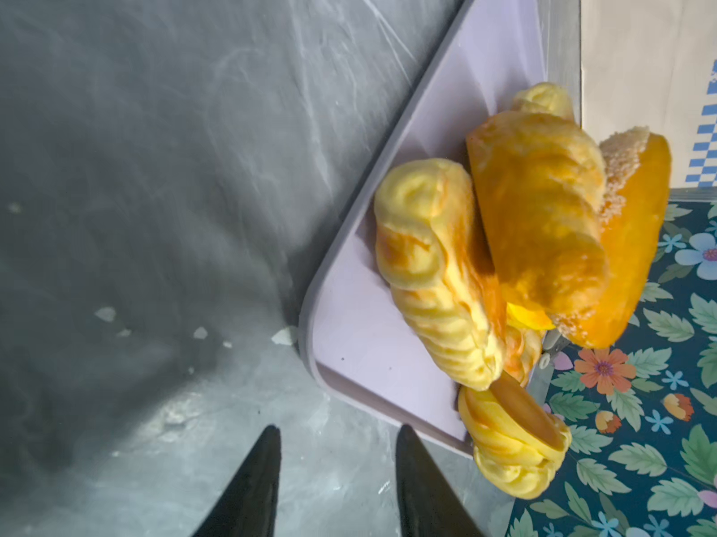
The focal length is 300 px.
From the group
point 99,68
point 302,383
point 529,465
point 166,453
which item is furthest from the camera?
point 529,465

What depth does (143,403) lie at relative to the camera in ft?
0.290

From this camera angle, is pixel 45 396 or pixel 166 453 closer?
pixel 45 396

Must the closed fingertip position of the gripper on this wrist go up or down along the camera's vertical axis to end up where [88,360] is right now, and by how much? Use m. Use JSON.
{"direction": "up", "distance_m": 0.029}

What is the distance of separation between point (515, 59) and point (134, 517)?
0.317 metres

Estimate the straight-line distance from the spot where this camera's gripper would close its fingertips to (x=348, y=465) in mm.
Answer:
92

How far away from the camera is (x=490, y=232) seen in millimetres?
125

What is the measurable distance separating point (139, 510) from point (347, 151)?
14.2 centimetres

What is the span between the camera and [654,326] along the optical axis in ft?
1.961

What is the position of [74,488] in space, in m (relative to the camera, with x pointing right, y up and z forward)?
(-0.080, -0.058, 0.079)

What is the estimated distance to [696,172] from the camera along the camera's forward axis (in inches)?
16.02

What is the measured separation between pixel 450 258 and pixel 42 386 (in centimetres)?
12.7

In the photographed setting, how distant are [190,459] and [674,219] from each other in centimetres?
88.6

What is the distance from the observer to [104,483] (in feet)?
0.276

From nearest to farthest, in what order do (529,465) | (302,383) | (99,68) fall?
1. (99,68)
2. (302,383)
3. (529,465)

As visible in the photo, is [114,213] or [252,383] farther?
[252,383]

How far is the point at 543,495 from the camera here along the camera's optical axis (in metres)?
0.597

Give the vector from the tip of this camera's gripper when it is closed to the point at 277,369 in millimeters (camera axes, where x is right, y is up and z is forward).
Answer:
(-28, 13, 29)

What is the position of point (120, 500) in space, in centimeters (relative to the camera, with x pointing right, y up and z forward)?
(-7.4, -6.7, 8.8)

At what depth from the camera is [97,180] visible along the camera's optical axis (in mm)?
72

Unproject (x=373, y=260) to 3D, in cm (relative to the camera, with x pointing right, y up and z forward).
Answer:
(0.6, 0.3, 14.9)

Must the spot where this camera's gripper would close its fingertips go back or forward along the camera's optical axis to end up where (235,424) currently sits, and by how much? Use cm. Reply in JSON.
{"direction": "forward", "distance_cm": 1.9}

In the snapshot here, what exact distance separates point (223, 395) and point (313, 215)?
73 mm

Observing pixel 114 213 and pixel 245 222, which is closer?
pixel 114 213

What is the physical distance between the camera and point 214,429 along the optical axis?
0.107 m

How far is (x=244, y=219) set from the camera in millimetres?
102

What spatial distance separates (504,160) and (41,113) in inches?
5.63
